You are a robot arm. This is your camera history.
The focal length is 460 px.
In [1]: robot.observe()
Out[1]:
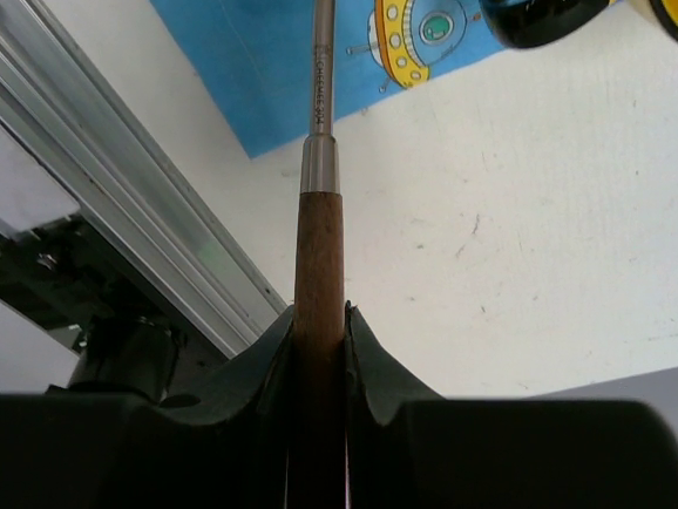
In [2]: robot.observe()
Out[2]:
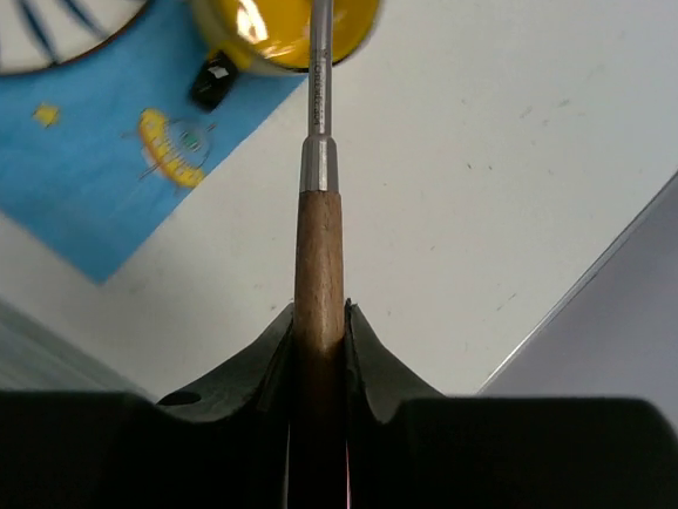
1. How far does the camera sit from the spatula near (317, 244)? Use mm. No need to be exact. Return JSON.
{"result_mm": 111}
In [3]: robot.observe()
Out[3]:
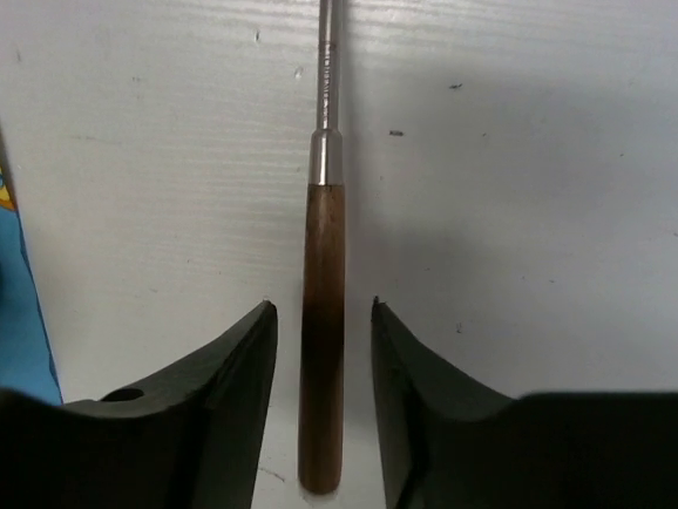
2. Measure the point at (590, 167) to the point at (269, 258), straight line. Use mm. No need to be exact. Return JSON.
{"result_mm": 110}
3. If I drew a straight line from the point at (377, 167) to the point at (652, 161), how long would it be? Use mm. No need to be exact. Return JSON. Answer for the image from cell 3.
{"result_mm": 84}
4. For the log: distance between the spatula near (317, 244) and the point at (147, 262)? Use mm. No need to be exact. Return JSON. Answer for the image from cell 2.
{"result_mm": 229}
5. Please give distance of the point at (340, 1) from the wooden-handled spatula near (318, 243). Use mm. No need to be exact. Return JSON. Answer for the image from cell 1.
{"result_mm": 132}
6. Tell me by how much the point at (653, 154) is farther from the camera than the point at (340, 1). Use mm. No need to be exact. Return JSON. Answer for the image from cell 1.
{"result_mm": 53}
